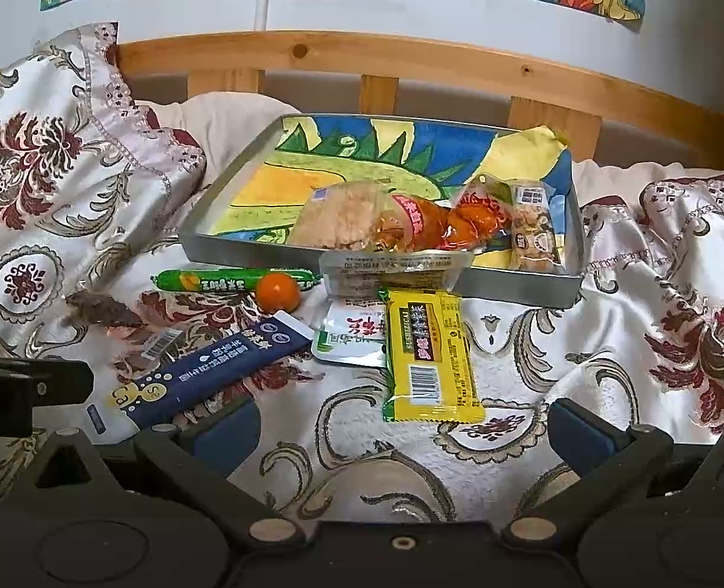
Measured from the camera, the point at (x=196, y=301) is 13.2 inches away.
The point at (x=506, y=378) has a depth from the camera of 10.6 inches.
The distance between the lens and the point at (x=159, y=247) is 15.7 inches.
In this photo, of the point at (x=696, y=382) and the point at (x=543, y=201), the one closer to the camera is the point at (x=696, y=382).
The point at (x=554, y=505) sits 2.3 inches from the camera.
